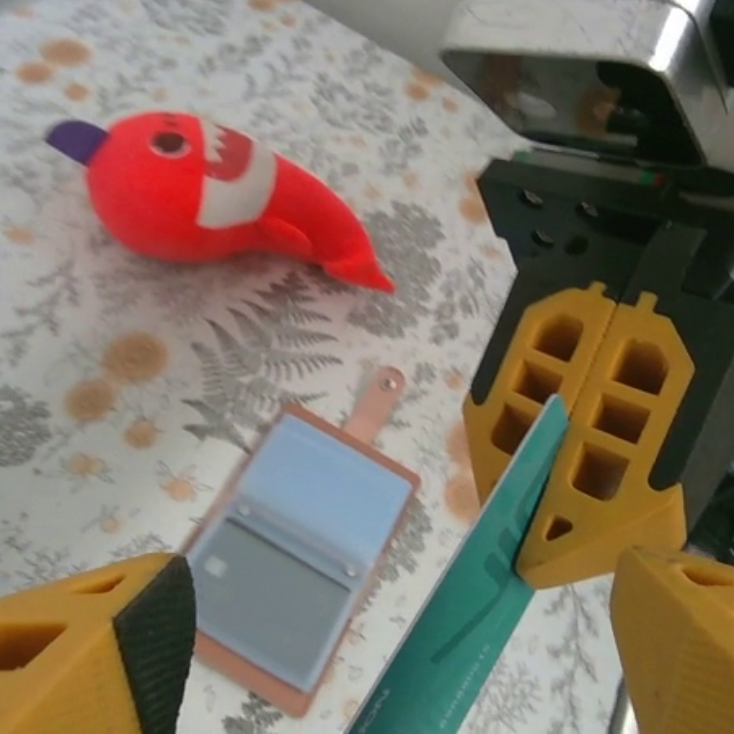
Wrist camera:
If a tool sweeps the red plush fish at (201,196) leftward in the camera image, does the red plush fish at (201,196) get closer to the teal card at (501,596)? no
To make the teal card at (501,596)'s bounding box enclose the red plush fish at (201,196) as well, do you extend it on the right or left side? left
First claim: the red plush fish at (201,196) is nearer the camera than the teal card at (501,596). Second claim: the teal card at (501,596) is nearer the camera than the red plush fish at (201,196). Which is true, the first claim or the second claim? the second claim
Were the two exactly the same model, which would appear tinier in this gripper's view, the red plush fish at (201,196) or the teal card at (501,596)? the red plush fish
